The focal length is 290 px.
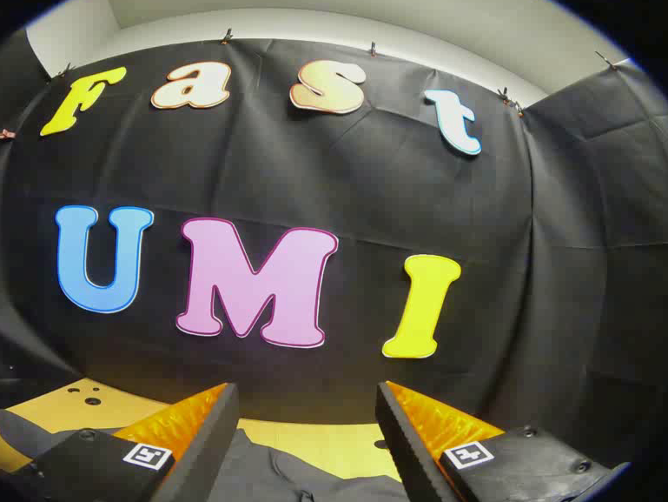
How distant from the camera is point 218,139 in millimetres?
588

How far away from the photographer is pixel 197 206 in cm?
56.9

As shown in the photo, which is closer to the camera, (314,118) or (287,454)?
(287,454)

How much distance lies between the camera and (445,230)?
679 millimetres

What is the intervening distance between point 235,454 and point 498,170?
3.699 feet

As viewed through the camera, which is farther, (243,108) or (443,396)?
(443,396)

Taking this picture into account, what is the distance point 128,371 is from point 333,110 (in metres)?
0.98

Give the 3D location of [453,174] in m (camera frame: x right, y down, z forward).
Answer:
(0.334, -0.242, 0.703)

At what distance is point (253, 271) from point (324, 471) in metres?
0.54

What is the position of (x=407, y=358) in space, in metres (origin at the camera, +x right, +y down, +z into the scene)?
(0.198, 0.309, 0.658)

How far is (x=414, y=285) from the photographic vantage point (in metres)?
0.65

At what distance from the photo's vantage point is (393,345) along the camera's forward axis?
2.110ft

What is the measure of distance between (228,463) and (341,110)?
0.99 m

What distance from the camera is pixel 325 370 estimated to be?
2.051 feet

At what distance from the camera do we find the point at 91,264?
501mm

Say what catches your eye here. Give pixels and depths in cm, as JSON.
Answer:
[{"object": "table", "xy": [336, 443], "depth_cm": 56.0}]

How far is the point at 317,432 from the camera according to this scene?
0.61 m

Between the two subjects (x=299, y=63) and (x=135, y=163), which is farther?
(x=299, y=63)
